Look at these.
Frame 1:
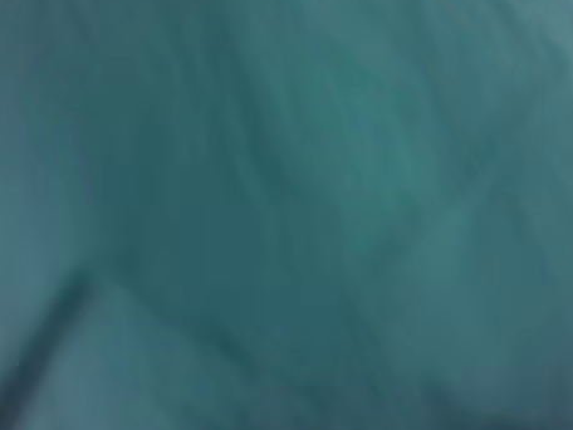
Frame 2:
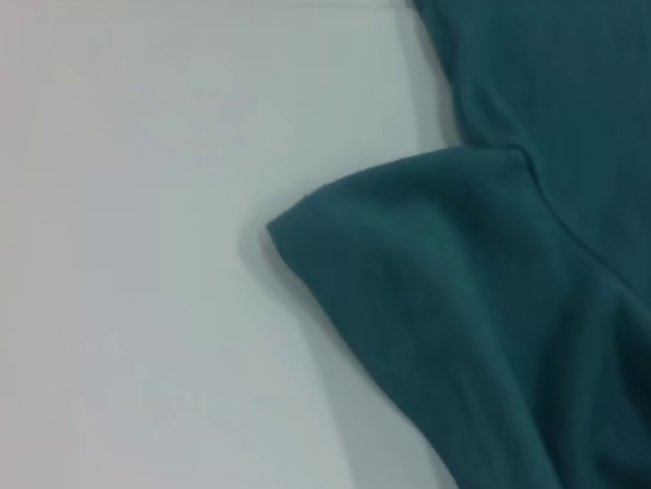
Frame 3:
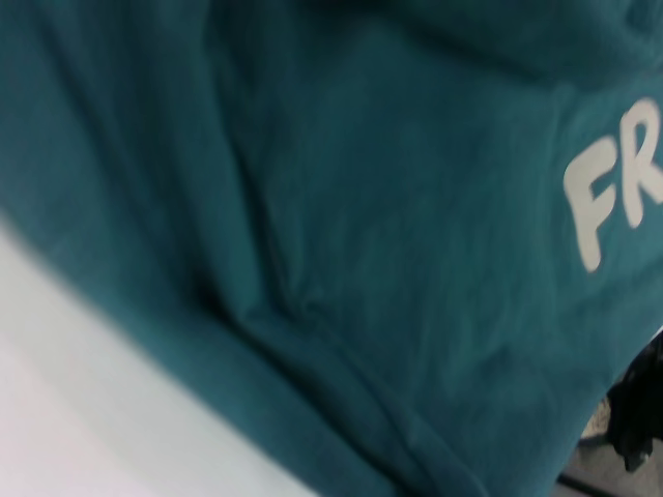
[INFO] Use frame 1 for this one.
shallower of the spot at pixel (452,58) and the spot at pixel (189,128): the spot at pixel (189,128)
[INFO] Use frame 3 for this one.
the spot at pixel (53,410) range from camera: 15.8 cm
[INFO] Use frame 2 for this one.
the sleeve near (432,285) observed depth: 25.2 cm
